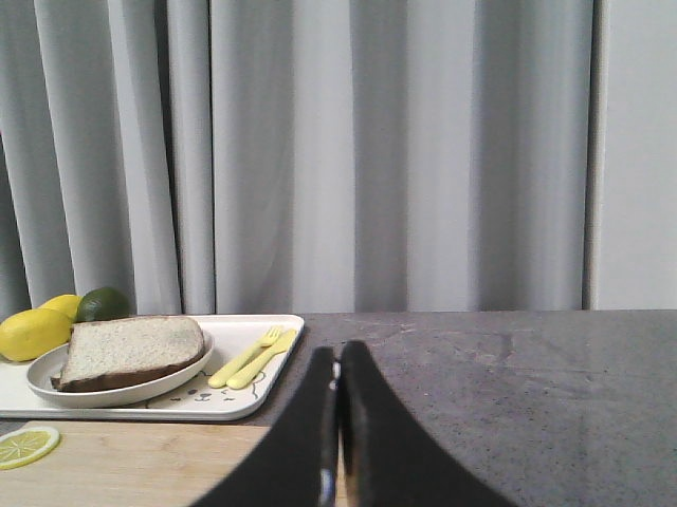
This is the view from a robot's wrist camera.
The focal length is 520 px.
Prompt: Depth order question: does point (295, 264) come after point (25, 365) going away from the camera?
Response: yes

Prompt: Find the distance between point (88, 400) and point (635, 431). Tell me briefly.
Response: Looks like 49.5 cm.

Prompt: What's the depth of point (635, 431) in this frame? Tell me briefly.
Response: 44.8 cm.

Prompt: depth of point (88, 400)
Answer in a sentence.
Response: Its depth is about 50.2 cm.

